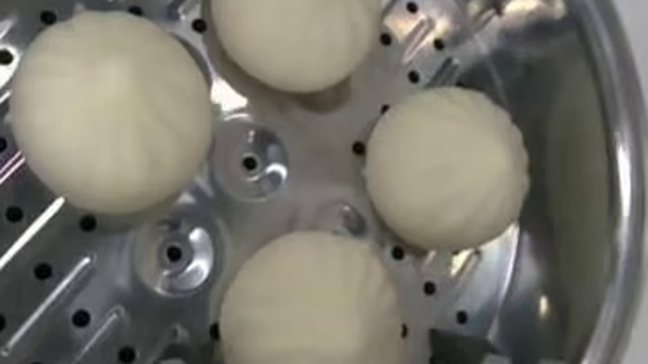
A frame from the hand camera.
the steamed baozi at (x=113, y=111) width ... 70 millimeters
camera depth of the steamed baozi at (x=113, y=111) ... 197 millimeters
